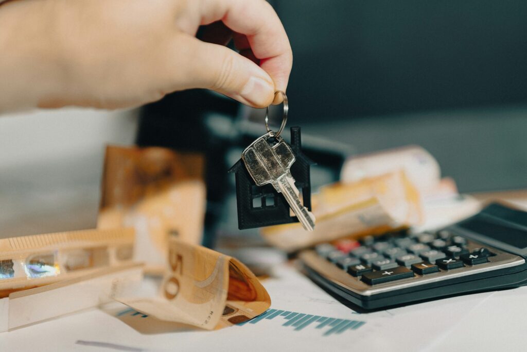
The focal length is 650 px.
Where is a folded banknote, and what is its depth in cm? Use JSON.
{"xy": [203, 290], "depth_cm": 36.7}
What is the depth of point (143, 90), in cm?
36.2
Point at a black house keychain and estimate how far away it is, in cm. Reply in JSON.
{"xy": [273, 178], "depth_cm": 35.7}
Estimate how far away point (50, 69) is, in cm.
35.6
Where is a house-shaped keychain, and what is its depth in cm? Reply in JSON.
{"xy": [266, 195], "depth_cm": 36.0}
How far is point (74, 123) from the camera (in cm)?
47.5
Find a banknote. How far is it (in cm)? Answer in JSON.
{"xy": [354, 212], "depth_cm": 44.9}
